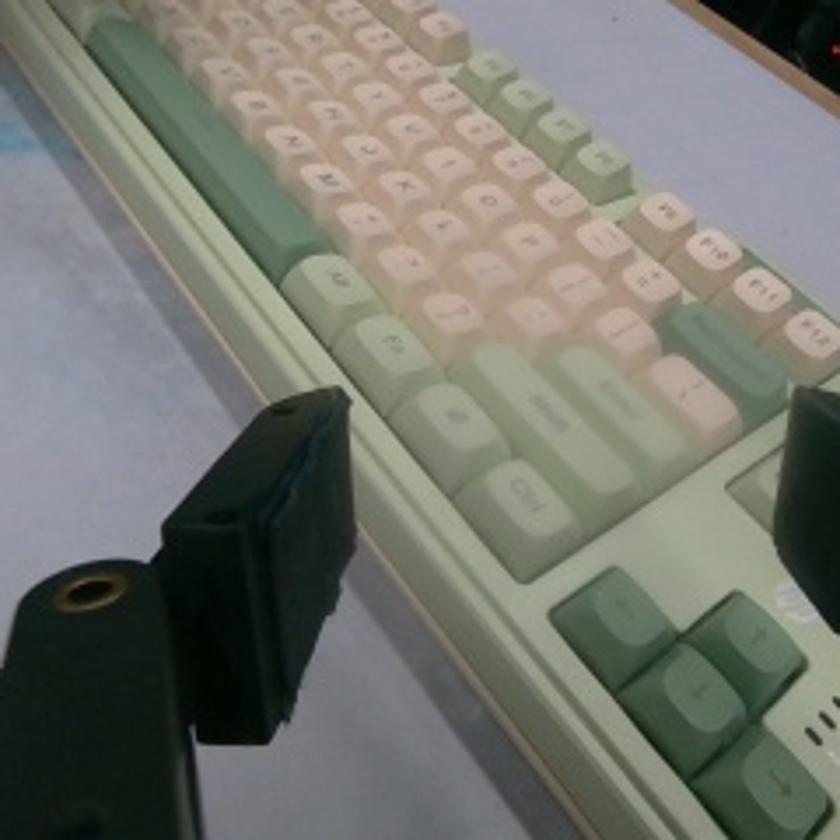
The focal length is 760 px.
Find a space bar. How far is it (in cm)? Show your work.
Pixel: (246, 197)
Edges: (180, 165), (225, 127)
Apparent size = √((225 - 180)² + (165 - 127)²) = 59 px
Physical size ≈ 1.6 cm
Distance from the camera = focal length · physical size / apparent size = 760 · 1.6 / 59 = 20.6 cm
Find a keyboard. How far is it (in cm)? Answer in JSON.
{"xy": [421, 246], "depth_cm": 20.0}
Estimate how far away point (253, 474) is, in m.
0.08
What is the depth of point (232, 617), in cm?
7.0
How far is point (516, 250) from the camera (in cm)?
20.4
